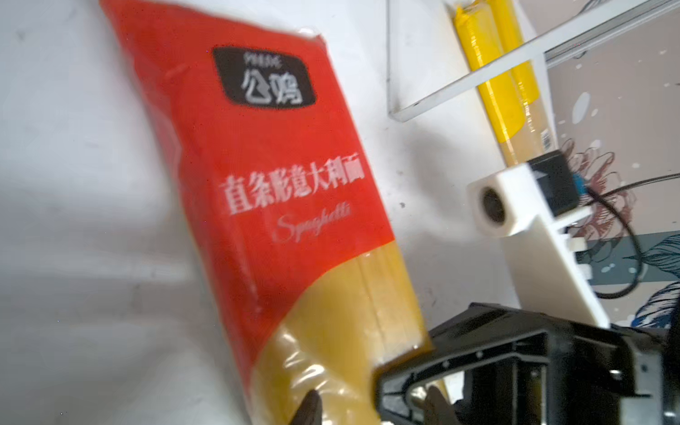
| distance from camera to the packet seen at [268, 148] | 12.6 centimeters. |
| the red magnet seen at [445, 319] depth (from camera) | Not visible. |
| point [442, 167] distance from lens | 26.9 centimeters. |
